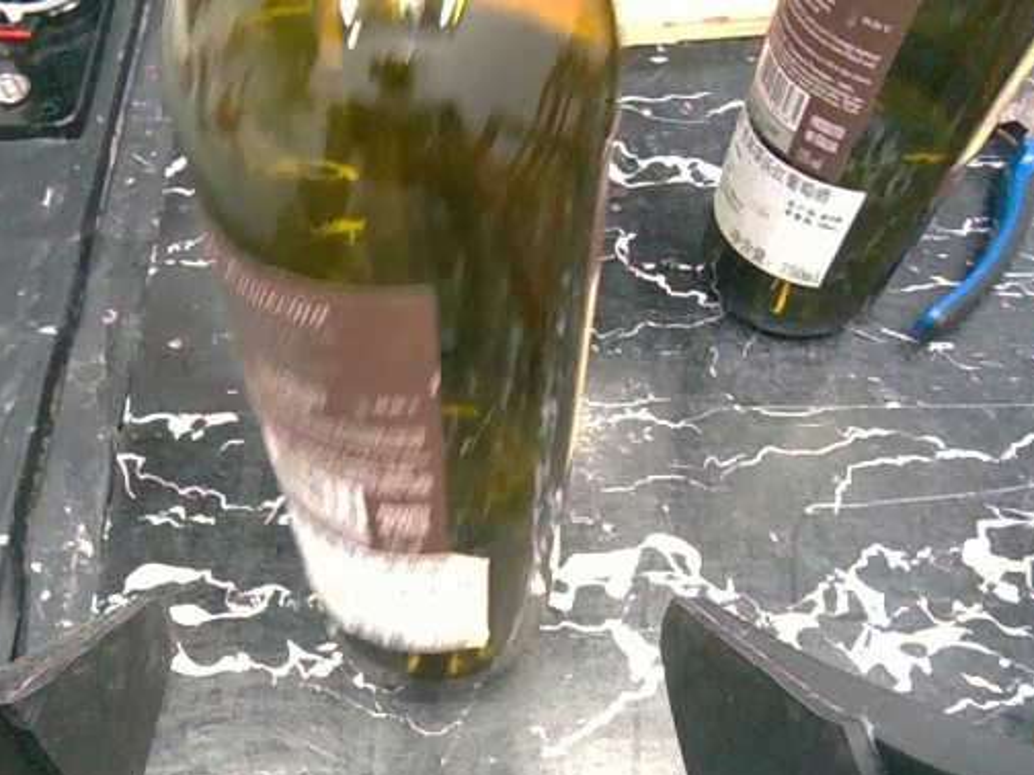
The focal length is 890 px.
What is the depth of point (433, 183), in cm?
12.4
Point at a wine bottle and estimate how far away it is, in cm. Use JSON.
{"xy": [887, 76], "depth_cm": 24.4}
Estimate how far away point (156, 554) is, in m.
0.324
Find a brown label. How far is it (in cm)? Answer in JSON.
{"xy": [831, 42], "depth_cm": 24.6}
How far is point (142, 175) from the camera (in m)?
0.412
